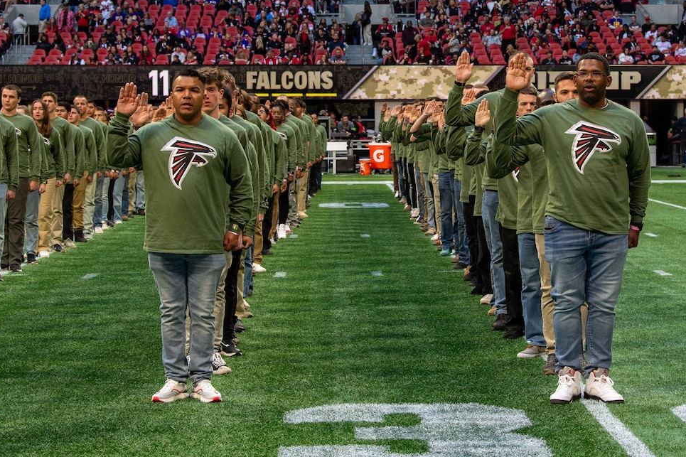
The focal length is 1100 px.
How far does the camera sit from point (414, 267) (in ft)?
42.0

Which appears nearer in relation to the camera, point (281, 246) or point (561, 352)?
point (561, 352)

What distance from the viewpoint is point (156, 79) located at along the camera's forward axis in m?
33.4

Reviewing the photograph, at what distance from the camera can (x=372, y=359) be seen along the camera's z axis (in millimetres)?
7617

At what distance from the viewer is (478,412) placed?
605cm

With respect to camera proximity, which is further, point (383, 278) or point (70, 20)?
point (70, 20)

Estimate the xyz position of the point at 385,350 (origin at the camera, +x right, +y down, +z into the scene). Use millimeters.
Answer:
(309, 880, 7932)

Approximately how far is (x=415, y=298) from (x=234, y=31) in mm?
29325

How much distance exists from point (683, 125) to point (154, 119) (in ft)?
88.7

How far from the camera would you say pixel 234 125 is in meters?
7.35

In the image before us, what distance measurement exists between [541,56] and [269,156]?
27946 mm

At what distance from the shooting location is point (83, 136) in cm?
1488

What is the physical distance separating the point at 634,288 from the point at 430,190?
5530 millimetres

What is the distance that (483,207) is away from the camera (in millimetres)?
8846

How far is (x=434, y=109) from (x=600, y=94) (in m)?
6.84

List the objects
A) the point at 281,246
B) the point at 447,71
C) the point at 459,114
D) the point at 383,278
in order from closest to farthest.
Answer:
the point at 459,114
the point at 383,278
the point at 281,246
the point at 447,71

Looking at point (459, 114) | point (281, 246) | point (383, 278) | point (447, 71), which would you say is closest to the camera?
point (459, 114)

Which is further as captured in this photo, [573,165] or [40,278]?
[40,278]

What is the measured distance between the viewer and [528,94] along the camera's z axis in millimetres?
7545

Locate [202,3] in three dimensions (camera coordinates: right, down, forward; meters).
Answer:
(-5.32, -8.52, 41.56)

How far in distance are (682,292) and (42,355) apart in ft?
19.9

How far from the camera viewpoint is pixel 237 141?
6353 mm

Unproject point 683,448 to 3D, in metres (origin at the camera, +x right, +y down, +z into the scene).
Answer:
(1.65, 1.07, 5.29)
